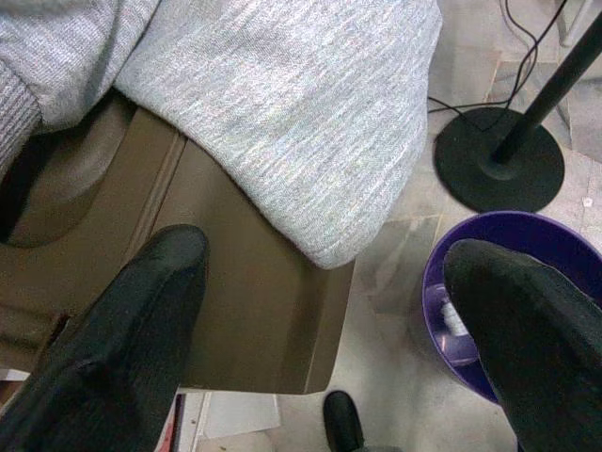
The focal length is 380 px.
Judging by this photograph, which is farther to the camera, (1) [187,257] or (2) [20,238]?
(2) [20,238]

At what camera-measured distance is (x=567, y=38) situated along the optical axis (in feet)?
3.287

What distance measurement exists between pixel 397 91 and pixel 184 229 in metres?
0.107

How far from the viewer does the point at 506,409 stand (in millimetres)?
79

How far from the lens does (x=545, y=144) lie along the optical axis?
899 mm

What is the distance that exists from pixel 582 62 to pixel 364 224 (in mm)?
684

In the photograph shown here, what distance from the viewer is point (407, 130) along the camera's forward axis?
0.168 metres

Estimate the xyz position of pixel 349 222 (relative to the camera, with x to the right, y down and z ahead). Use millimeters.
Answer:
(18, -2, 153)

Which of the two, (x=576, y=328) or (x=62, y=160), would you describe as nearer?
(x=576, y=328)

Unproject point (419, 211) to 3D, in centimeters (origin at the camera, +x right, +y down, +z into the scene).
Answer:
(26.6, -3.7, 87.5)

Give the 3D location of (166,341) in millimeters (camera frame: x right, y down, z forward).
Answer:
(-26, 22, 73)

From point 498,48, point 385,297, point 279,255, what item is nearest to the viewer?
point 279,255

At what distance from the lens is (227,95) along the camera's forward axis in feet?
0.420

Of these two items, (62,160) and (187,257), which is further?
(62,160)

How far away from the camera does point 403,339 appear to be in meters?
0.786

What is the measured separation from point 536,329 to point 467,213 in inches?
34.23

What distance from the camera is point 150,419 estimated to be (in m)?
0.071

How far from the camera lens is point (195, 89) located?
0.418ft

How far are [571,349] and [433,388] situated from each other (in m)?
0.783

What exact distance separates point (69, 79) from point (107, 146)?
3.5 centimetres

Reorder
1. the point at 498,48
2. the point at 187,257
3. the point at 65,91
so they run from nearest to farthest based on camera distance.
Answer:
the point at 187,257, the point at 65,91, the point at 498,48

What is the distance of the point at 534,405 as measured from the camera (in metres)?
0.069
